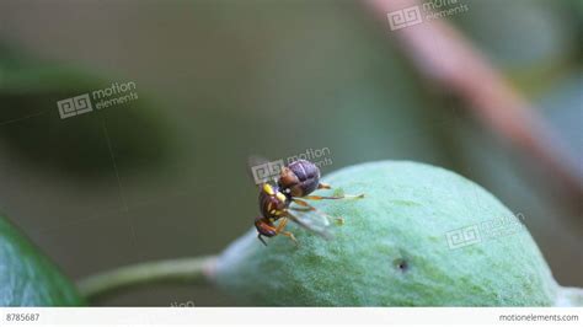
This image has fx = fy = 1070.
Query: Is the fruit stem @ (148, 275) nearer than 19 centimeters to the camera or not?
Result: Yes
